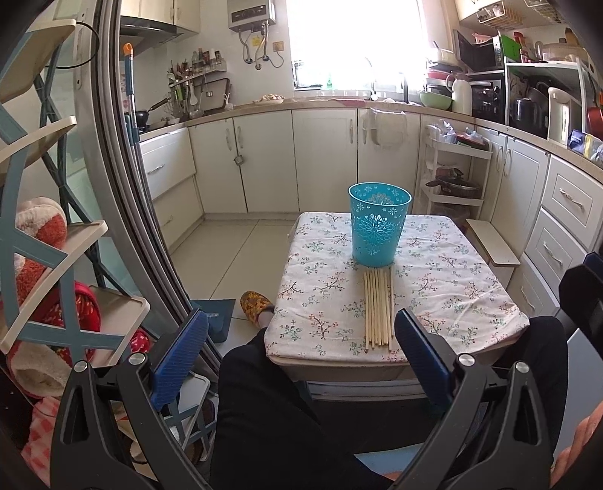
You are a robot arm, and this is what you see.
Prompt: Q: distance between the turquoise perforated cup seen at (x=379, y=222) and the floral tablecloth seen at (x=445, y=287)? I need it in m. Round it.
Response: Approximately 0.20 m

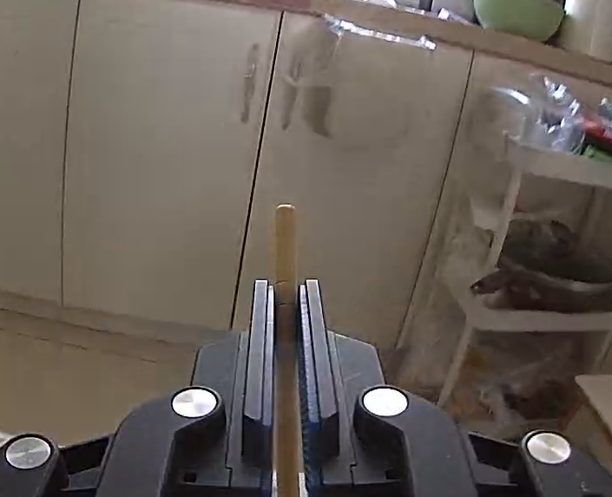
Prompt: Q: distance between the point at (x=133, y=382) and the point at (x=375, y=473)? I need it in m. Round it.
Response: Approximately 1.05 m

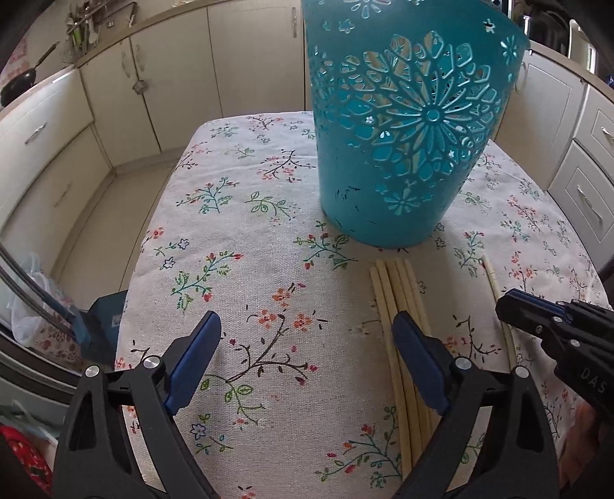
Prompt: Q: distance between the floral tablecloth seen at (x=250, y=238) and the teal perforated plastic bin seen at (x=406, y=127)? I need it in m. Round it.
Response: Approximately 0.12 m

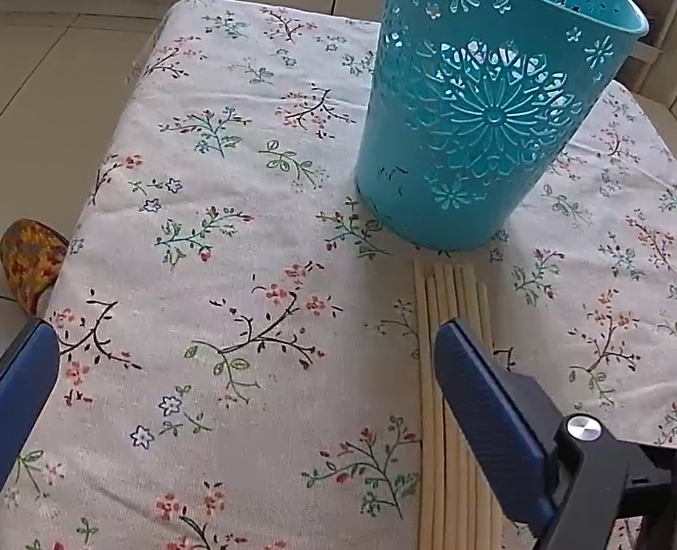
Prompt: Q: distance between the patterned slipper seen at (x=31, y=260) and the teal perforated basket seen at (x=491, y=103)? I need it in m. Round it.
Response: Approximately 0.60 m

